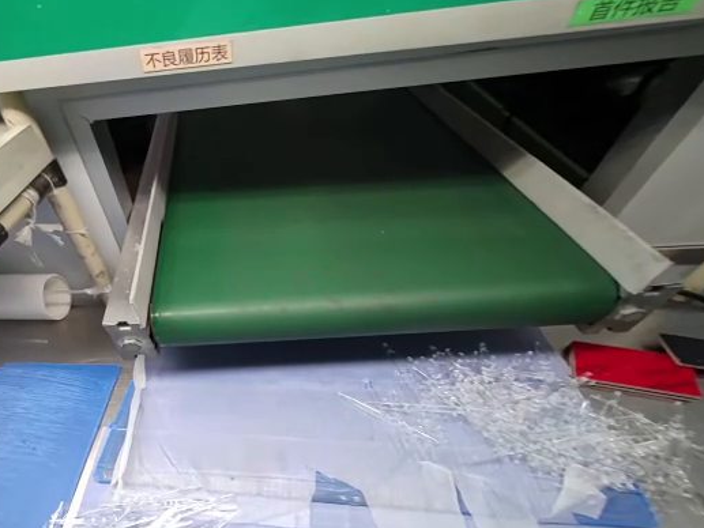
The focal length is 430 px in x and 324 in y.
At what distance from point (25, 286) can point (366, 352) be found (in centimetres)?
47.7

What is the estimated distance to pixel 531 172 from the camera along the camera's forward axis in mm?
622

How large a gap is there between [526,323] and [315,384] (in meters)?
0.22

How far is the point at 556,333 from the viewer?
2.033 feet

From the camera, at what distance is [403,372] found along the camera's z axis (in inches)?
20.50

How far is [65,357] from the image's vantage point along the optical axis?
481 mm

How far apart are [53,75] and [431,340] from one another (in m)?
0.52

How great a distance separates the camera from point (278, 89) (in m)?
0.47

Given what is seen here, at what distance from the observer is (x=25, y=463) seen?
1.077ft

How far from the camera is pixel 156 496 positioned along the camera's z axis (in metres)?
0.32

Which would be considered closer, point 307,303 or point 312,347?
point 307,303

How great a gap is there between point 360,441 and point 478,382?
155 millimetres

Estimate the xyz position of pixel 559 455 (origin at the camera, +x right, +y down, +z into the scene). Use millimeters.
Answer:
(187, 231, 429)

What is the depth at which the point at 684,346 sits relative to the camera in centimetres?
61.6

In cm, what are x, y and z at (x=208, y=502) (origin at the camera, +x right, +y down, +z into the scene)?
(-11.5, 28.3, 32.4)

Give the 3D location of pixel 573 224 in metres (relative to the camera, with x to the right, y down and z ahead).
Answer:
(0.203, -0.040, 0.543)

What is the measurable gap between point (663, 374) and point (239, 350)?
452 mm

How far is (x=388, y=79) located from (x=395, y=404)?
40.3cm

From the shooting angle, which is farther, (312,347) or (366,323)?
(312,347)

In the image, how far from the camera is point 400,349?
555mm
